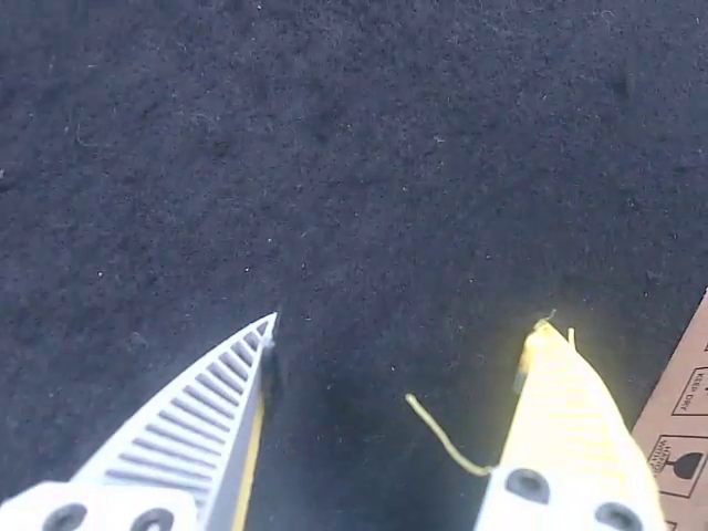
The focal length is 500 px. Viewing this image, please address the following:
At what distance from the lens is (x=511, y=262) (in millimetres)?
203

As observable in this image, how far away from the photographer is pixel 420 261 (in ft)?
0.639

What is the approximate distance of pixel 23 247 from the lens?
16.8 cm

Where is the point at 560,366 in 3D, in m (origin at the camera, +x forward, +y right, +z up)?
(0.114, 0.049, -0.024)

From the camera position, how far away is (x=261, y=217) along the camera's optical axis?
187 millimetres

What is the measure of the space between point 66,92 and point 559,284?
20.3cm

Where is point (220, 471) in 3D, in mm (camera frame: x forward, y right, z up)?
(86, -21, -36)

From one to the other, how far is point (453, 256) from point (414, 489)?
0.086m

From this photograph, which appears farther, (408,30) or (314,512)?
(408,30)

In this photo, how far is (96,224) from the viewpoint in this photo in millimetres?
175

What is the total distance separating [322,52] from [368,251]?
89 mm

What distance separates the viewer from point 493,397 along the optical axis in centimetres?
18.5

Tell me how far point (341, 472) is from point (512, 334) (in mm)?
82

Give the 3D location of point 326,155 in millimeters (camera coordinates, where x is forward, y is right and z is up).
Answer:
(200, -6, 41)

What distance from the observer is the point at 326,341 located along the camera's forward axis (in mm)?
179

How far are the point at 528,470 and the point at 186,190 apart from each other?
5.81 inches

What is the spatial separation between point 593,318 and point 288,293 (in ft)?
0.403

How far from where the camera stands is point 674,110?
0.243m

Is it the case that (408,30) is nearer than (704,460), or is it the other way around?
(704,460)

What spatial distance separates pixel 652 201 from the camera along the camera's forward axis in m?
0.225
